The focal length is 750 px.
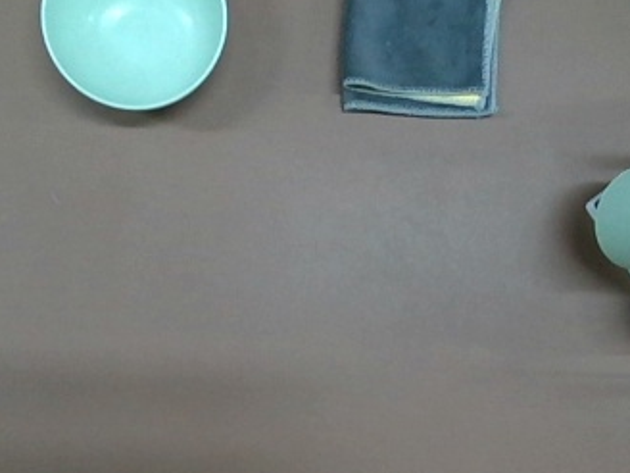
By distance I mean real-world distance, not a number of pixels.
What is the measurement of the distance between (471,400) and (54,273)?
353mm

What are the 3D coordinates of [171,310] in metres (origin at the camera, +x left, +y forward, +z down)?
(0.115, 0.596, 0.060)

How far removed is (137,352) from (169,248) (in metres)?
0.088

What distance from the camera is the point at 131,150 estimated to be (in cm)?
60.5

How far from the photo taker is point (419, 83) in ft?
1.974

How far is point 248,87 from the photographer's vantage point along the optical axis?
611 mm

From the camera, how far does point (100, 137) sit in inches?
23.81

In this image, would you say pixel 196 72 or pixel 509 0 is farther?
pixel 509 0

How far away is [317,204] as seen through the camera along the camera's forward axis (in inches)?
23.83

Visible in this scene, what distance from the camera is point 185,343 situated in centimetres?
59.4

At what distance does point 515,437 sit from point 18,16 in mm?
525

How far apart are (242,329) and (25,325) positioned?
175 millimetres

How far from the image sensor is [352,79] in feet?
1.963

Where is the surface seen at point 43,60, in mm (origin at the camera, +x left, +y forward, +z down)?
(217, 608, -139)

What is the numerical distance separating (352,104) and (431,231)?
0.119 metres

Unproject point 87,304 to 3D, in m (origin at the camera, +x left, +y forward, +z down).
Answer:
(0.183, 0.595, 0.055)

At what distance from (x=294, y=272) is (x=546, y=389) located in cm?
22.7

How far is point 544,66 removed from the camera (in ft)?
2.028

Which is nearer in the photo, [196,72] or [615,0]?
[196,72]

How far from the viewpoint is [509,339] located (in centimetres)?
60.1
